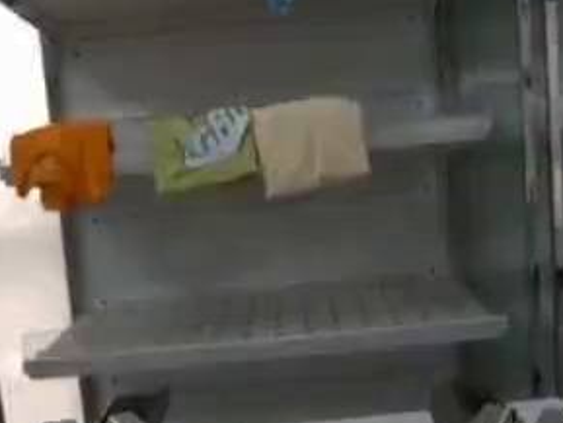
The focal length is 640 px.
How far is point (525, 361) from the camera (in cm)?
111.0
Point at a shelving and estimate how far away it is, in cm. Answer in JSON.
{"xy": [353, 314], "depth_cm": 126.8}
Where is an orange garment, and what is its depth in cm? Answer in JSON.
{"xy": [65, 151], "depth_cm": 111.3}
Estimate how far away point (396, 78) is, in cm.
150.9
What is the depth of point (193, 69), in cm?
150.7
